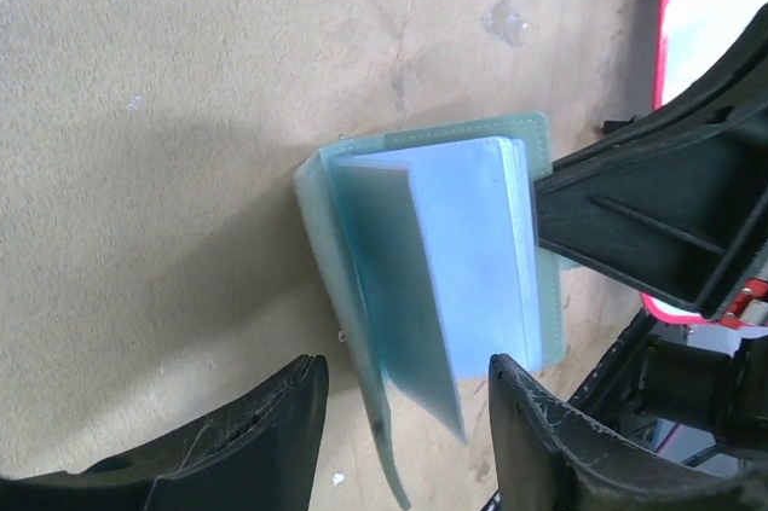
In the approach direction, what's the distance between the fingertips and the card holder at (x=445, y=251)? Roughly is fine.
Answer:
0.04 m
How far do the fingertips need to slide left or right to match up with the card holder at (x=445, y=251)? Roughly is fine.
Answer:
right 0.01 m
